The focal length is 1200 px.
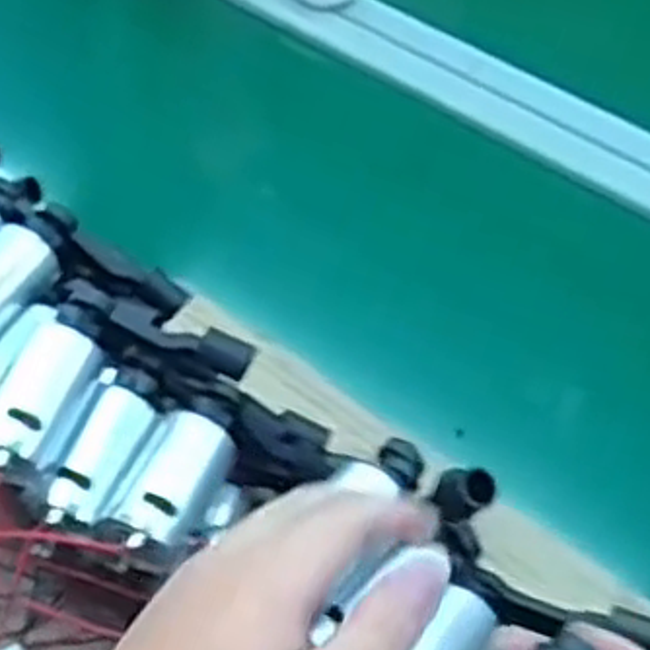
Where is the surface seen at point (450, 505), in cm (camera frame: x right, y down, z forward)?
(4.8, 6.9, 45.8)

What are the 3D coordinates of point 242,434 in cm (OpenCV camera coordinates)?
(-3.5, 4.7, 50.3)

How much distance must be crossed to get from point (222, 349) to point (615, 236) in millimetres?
630

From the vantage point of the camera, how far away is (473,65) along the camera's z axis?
3.161 ft

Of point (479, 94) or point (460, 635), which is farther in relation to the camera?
point (479, 94)

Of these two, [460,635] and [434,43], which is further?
[434,43]

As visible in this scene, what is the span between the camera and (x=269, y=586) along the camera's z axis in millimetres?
346

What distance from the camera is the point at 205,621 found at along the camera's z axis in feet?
1.118

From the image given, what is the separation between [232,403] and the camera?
19.94 inches

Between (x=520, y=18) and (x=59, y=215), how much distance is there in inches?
50.40

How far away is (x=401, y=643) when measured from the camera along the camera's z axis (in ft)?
1.156

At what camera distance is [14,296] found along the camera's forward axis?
0.526m

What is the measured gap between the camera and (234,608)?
341 millimetres

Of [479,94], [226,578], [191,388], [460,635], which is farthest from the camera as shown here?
[479,94]

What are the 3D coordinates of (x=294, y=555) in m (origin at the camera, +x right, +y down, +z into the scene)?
(-0.009, 0.069, 0.356)

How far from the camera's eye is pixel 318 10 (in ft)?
3.170

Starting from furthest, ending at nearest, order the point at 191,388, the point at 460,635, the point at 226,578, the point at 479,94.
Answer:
the point at 479,94, the point at 191,388, the point at 460,635, the point at 226,578

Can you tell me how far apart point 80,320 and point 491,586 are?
0.198 meters

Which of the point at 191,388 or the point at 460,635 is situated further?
the point at 191,388

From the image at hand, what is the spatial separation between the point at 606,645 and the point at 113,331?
9.08 inches

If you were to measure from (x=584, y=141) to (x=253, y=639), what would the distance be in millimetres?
632

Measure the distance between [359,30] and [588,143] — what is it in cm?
20.2

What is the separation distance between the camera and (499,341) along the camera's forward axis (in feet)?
3.714
